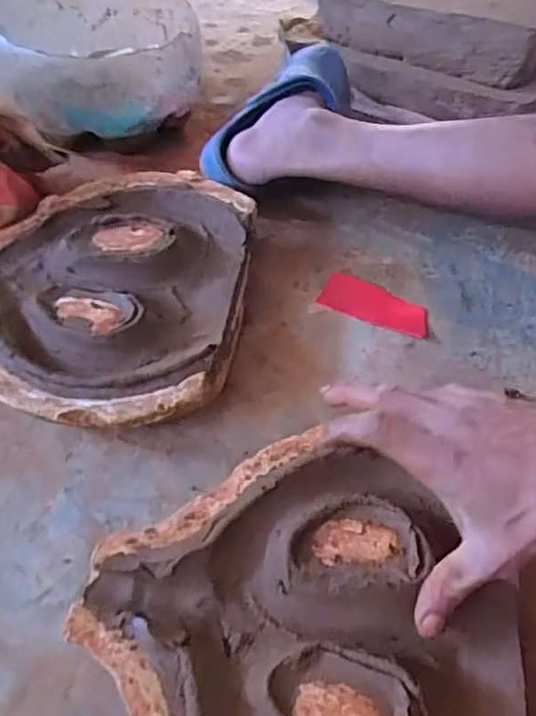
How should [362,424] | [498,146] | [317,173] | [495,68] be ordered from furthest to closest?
[495,68] > [317,173] > [498,146] > [362,424]

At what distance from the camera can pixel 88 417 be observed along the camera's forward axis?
0.454 m

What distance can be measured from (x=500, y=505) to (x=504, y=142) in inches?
13.48

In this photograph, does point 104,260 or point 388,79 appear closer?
point 104,260

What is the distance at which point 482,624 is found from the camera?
0.380 meters

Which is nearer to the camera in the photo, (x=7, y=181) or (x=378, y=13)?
(x=7, y=181)

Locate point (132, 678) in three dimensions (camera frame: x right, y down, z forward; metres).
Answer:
(-0.070, 0.168, 0.352)

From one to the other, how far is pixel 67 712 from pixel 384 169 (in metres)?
0.486

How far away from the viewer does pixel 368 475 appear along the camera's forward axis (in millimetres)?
431

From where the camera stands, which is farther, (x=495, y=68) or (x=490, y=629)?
(x=495, y=68)

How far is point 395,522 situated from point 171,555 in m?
0.138

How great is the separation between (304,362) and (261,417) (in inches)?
2.77

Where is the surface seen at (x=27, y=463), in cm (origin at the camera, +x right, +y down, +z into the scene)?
(-17.7, 7.7, 49.0)

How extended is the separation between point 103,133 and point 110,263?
26.5cm

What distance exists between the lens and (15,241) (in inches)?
22.55

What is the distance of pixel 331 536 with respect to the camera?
0.396m

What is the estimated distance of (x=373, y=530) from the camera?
396 millimetres

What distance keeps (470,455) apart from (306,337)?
24.9cm

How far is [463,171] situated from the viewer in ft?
1.797

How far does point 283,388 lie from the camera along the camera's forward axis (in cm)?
53.8

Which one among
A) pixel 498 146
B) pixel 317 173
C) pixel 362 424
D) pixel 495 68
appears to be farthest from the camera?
pixel 495 68

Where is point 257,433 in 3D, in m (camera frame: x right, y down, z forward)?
(-0.008, 0.059, 0.507)

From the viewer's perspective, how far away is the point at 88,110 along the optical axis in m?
0.695
